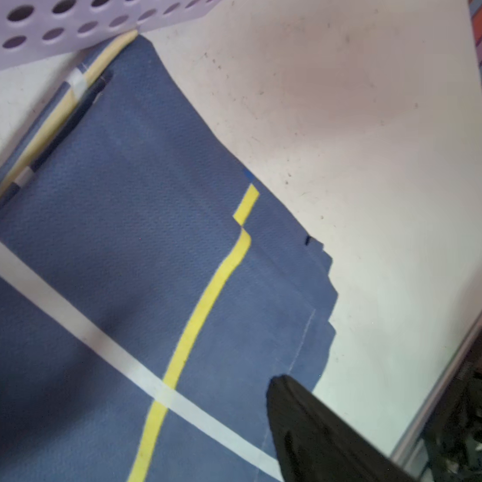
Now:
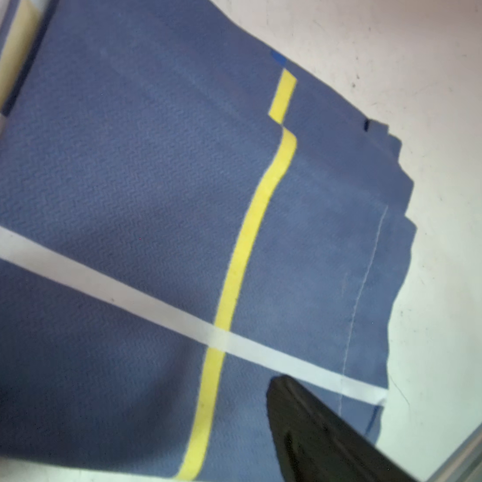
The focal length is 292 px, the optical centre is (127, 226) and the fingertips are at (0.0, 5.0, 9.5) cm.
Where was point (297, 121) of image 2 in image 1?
[254, 225]
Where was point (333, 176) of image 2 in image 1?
[276, 275]
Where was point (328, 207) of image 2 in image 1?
[270, 299]
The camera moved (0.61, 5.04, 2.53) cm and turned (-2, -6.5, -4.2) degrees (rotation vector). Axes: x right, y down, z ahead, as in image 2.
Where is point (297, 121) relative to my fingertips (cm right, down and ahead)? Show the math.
In image 1: (254, 225)
Lens distortion: small
Without the rotation = (254, 225) rotated by (2, 6.5, 4.2) degrees = (296, 226)
Parallax in y = 226 - 121 = 105 px
Pixels from centre = 226 - 226 = 0 px
Depth = (focal length * move down - pixels from centre * move ahead) / parallax = (292 * 5.04 - 0 * 2.53) / 105 = (1471.68 - 0) / 105 = 1471.68 / 105 = 14.0 cm
Right of the camera ~ 8.2 cm
Down from the camera ~ -4.8 cm
From the fingertips = (right, down, depth) - fingertips = (8.2, -4.8, 14.0) - (0.0, 5.0, 9.5) = (8.2, -9.8, 4.5) cm
Between the fingers? no
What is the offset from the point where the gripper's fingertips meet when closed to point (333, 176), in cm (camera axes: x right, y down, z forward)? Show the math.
In image 1: (276, 275)
Lens distortion: small, but non-square pixels can throw off triangulation
Depth ~ 14.3 cm
Right of the camera = (x - centre x) * depth / focal length = (333 - 127) * 14.3 / 292 = 10.1 cm
Down from the camera = (y - centre y) * depth / focal length = (176 - 226) * 14.3 / 292 = -2.4 cm
From the fingertips = (right, down, depth) - fingertips = (10.1, -2.4, 14.3) - (0.0, 5.0, 9.5) = (10.1, -7.4, 4.8) cm
Between the fingers? no
